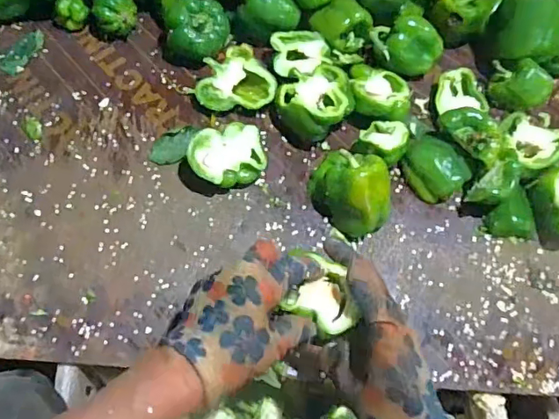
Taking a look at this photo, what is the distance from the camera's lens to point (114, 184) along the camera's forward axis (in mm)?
510

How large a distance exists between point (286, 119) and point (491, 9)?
0.298 metres

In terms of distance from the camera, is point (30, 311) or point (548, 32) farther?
point (548, 32)

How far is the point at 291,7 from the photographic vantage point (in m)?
0.574

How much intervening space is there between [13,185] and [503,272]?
50.6cm

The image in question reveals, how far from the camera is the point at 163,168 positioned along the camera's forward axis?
52.5 cm

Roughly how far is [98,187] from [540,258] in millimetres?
459

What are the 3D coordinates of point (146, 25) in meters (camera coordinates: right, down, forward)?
(-0.166, -0.230, 0.586)

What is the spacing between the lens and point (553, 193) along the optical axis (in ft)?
1.692

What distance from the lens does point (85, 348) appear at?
1.478 feet

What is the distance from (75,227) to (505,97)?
50.0 centimetres

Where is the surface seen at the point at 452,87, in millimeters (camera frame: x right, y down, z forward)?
(196, -142, 581)

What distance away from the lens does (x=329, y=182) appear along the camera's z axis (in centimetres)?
51.0

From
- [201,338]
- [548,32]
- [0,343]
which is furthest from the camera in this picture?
[548,32]

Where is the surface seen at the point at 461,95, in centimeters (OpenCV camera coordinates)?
(20.4, -13.1, 57.4)

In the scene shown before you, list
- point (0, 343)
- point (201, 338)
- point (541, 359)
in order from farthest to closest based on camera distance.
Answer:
point (541, 359) > point (0, 343) > point (201, 338)

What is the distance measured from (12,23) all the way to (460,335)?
0.604 m

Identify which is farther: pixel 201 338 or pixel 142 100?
pixel 142 100

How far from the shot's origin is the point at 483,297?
0.520 m

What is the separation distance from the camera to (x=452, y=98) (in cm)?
57.3

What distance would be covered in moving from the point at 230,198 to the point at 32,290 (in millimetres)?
213

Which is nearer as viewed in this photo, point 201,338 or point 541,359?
point 201,338

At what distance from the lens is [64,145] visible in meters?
0.516
